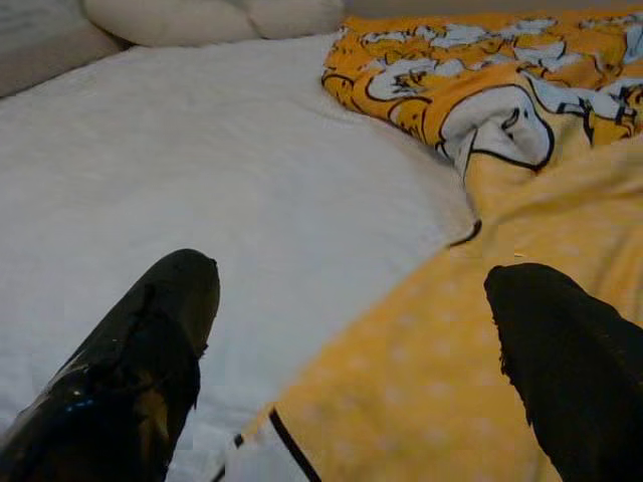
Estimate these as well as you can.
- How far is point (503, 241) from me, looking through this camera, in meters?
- 0.292 meters.
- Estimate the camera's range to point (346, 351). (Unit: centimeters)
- 26.5 centimeters.
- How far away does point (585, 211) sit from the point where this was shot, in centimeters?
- 30.8 centimeters.
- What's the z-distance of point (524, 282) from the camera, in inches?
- 3.5 inches.
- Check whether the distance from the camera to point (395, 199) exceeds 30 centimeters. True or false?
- True.
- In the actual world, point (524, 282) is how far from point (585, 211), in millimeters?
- 269 millimeters.
